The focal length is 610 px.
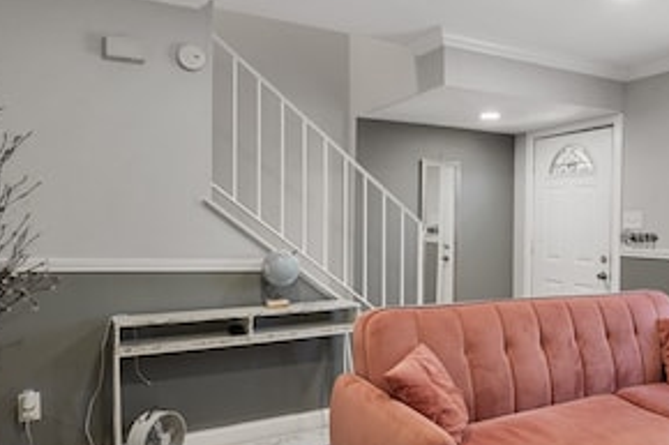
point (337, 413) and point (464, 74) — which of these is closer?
point (337, 413)

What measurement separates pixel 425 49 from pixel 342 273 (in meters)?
1.70

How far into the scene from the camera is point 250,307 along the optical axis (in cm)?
350

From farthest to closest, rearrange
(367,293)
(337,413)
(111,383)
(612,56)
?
(367,293) > (612,56) > (111,383) > (337,413)

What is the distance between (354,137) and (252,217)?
1.55m

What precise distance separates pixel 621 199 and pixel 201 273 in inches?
119

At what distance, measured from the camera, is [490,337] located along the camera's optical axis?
2.51 meters

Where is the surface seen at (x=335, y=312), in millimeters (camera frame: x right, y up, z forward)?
(45, -552, 3808)

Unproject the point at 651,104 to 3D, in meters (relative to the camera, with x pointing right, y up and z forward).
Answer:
(2.33, 0.86, 4.14)

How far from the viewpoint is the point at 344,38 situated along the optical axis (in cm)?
486

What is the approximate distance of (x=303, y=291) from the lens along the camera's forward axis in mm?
3713

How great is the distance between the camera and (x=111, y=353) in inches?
129

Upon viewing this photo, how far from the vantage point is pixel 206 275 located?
350cm

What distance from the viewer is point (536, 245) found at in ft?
17.7

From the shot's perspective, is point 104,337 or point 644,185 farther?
point 644,185

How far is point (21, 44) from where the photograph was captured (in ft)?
10.5

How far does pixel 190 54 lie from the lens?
3.44 m

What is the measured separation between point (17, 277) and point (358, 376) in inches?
68.2

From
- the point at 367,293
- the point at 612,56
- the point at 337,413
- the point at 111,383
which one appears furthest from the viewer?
the point at 367,293

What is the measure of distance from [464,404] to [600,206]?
2.92m

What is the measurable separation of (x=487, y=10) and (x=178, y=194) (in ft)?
6.41

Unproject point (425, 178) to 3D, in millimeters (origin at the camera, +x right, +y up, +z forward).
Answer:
(868, 395, 5501)
